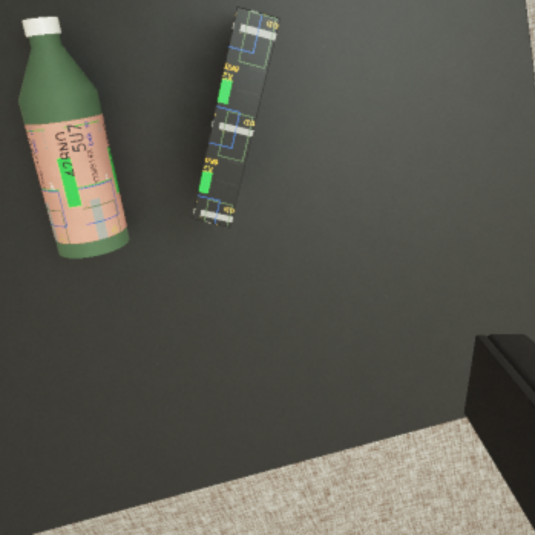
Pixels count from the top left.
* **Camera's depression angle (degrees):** 68 deg
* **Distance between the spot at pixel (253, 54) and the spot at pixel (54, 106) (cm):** 19 cm
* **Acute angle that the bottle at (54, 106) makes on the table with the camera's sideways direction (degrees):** 84 deg
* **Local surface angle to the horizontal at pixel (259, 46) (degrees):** 0 deg
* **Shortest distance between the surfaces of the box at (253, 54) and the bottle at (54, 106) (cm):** 8 cm
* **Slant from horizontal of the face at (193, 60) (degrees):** 0 deg
